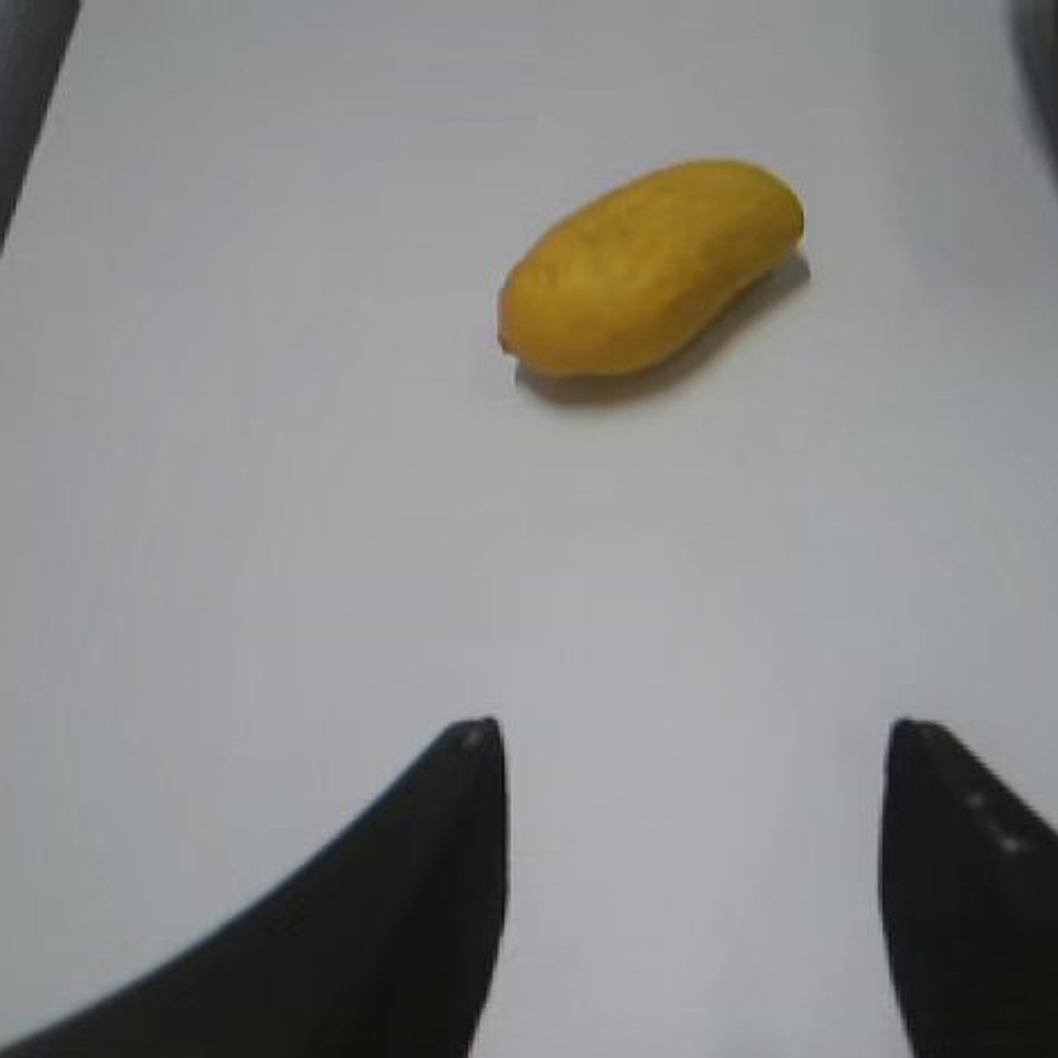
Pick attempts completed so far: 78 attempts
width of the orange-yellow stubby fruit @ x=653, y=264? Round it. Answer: 6 cm
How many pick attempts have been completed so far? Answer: 78 pick attempts have been completed so far.
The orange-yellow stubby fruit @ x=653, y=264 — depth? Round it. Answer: 36 cm
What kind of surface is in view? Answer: A plain, pale grey-white surface.
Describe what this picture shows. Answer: A yellow, slightly curved, elongated fruit-like object lies on a pale surface, with two dark gripper fingers reaching in from the bottom of the view.
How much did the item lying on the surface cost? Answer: I can't tell its price from the photo.
